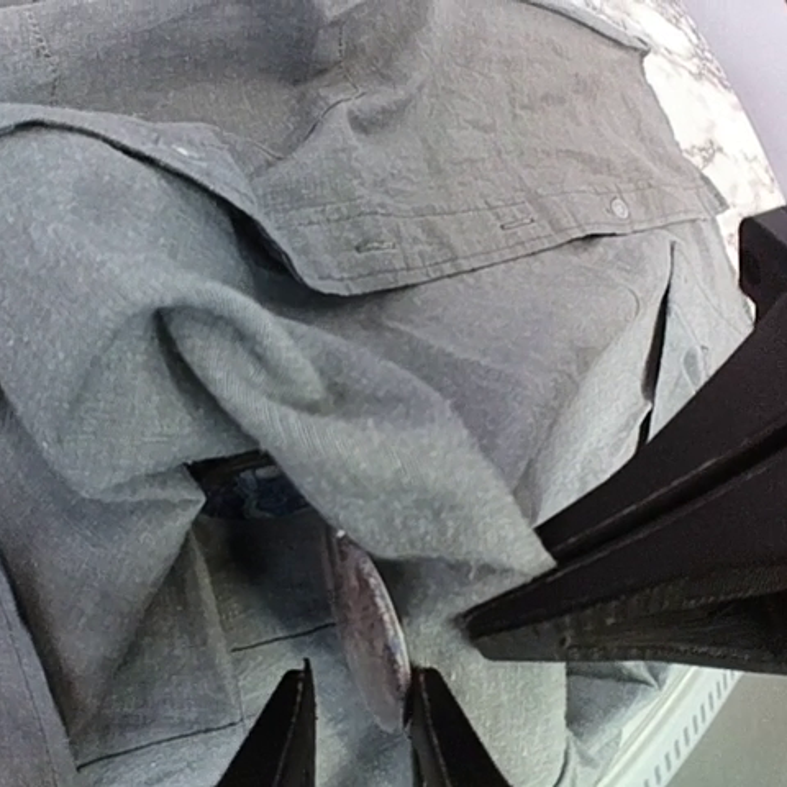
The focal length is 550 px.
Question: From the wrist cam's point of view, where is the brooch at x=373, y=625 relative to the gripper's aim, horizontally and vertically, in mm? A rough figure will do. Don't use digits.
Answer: one millimetre to the right, fourteen millimetres up

